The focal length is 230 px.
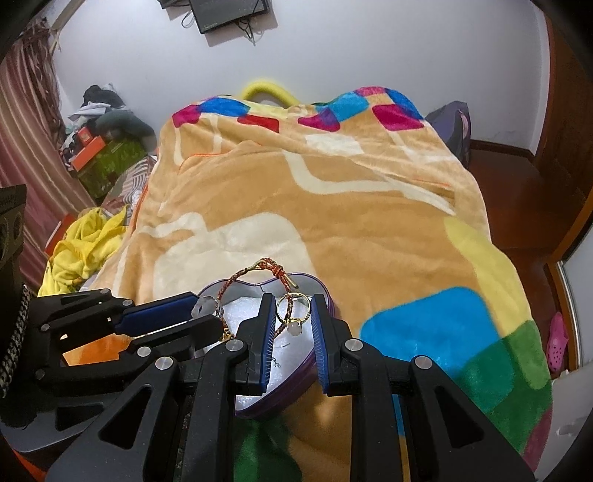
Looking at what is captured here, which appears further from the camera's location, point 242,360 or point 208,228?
point 208,228

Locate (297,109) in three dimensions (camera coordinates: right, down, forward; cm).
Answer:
(2.9, -43.5, 64.1)

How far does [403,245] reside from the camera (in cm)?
17.6

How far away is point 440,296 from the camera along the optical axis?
14.0 centimetres

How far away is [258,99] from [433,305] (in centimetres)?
139.7

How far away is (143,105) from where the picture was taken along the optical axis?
3.874 ft

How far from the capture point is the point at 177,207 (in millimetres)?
285

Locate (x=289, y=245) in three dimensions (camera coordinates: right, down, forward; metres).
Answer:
(0.001, 0.000, 0.214)

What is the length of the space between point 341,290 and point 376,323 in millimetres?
37

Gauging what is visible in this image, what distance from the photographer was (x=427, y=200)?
226 mm

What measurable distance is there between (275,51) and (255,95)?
0.993 feet

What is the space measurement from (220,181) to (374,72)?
4.102ft

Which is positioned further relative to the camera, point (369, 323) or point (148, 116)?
point (148, 116)

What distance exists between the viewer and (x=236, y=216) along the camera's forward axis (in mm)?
242

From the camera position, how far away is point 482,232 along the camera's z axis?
0.933 feet

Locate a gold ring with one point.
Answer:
(295, 310)

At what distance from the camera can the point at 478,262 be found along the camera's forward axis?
144 millimetres

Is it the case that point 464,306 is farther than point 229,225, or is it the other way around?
point 229,225
